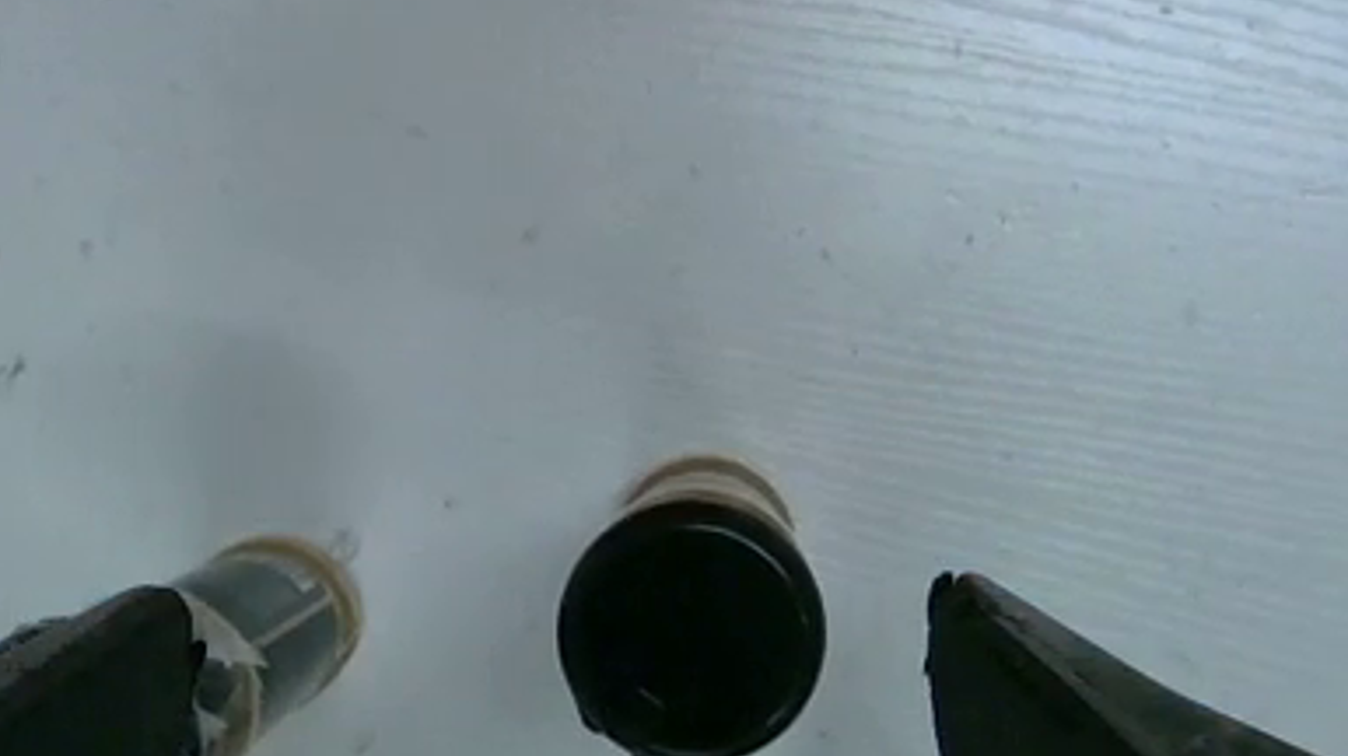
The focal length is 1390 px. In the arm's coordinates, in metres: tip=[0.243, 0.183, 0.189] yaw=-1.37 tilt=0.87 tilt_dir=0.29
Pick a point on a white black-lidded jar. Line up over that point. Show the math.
White black-lidded jar: pixel (688, 610)
Where the gripper would land: (612, 558)
Error right in the image ≈ 0.012 m
Error up in the image ≈ -0.007 m
Image right, in the arm's axes = (cos(yaw), sin(yaw)) = (cos(-1.37), sin(-1.37)) = (0.199, -0.980)
Image up, in the arm's axes = (-sin(yaw), cos(yaw)) = (0.980, 0.199)
Move = error right × image right + error up × image up = 0.012 × (0.199, -0.980) + (-0.007) × (0.980, 0.199) = (-0.004, -0.013) m
New position = tip + move = (0.243, 0.183) + (-0.004, -0.013) = (0.239, 0.170) m
Length of the move = √((-0.004)² + (-0.013)²) = 0.014 m
Lined up before the move (within 0.02 m)? 0.014 < 0.02, so yes
